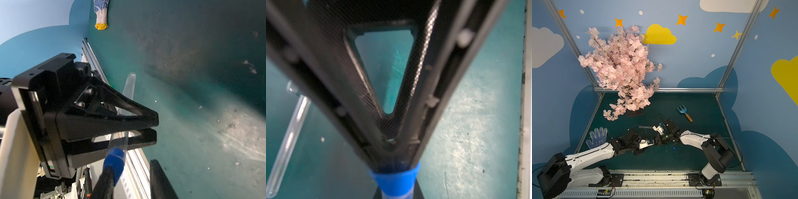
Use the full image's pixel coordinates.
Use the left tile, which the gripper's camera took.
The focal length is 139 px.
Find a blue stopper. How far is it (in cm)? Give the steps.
Pixel: (115, 158)
Endpoints: (103, 163), (123, 168)
Size in the image = √((123 − 103)² + (168 − 163)²) = 21 px
Real size ≈ 1.3 cm
Distance = focal length × real size / size in the image = 139 × 1.3 / 21 = 8.6 cm
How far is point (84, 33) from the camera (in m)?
0.557
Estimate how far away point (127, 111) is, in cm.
13.6
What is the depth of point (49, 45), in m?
0.541
